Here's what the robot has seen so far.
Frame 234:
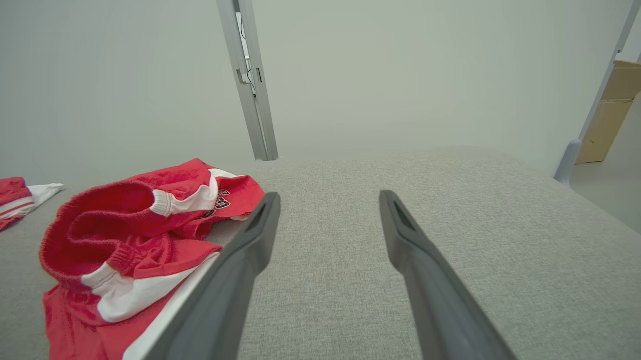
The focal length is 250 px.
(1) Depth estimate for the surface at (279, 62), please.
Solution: 0.645 metres
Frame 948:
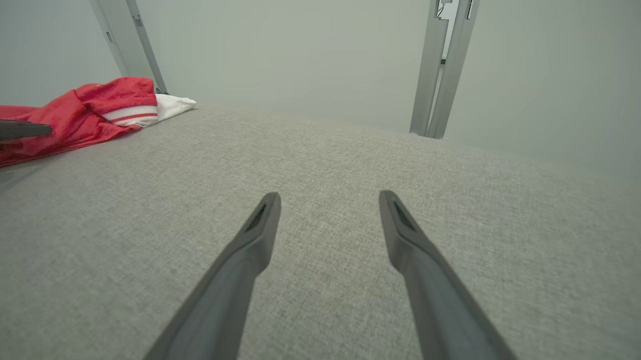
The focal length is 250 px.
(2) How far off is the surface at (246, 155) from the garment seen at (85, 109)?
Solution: 0.224 metres
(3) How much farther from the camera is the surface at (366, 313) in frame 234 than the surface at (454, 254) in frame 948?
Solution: 0.063 metres
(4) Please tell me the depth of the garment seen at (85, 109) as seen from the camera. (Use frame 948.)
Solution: 0.282 metres
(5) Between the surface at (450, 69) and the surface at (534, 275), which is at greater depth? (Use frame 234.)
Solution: the surface at (450, 69)
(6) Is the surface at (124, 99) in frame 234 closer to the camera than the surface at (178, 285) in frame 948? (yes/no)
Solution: no
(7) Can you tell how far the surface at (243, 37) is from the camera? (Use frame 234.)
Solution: 0.617 metres
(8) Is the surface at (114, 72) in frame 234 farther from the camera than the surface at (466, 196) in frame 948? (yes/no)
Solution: yes
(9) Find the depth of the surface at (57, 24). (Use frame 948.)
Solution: 0.693 metres
